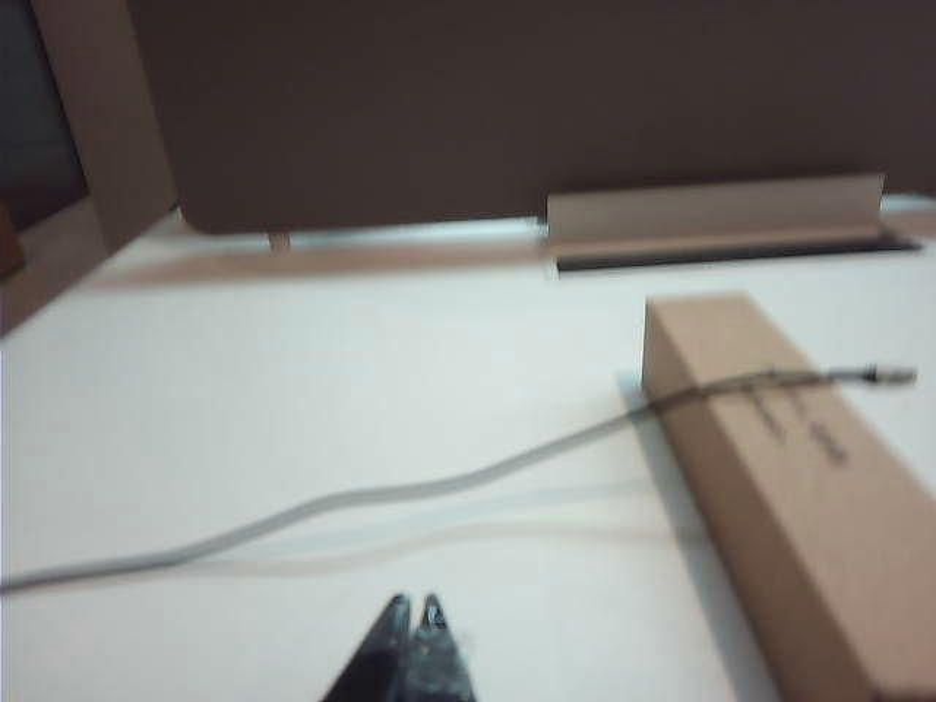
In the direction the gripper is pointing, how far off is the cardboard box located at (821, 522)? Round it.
13 centimetres ahead.
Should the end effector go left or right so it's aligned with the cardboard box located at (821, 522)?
Right for the cardboard box located at (821, 522).
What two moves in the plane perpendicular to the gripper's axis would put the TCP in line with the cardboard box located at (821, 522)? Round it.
Go 14 centimetres right and 10 centimetres down.
